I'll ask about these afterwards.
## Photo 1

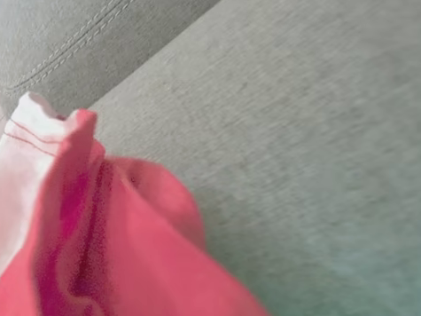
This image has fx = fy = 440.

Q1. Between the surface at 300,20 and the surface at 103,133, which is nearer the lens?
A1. the surface at 300,20

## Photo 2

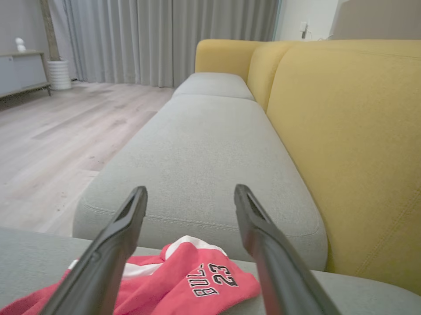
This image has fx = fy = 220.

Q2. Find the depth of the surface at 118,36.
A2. 311.9 cm

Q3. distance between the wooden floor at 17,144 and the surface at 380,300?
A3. 185.9 cm

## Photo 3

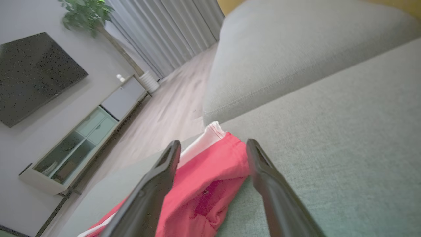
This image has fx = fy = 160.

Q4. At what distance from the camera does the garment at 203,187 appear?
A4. 15.9 cm

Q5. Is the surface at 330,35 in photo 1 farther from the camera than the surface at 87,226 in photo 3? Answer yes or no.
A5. no

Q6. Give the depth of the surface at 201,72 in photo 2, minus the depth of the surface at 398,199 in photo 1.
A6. 215.0 cm

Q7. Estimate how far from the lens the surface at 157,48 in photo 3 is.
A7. 339.9 cm

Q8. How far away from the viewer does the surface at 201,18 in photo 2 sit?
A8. 299.3 cm

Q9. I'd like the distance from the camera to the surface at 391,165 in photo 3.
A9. 12.0 cm

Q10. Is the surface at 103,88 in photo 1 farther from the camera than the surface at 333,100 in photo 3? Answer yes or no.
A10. yes

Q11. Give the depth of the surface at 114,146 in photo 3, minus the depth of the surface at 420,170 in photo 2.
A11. 178.9 cm

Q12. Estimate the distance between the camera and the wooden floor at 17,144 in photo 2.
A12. 131.0 cm

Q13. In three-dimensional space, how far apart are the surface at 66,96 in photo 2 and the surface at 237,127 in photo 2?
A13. 254.4 cm

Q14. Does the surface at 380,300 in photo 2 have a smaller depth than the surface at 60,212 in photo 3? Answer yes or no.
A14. yes

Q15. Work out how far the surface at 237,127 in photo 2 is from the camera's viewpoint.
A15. 83.1 cm

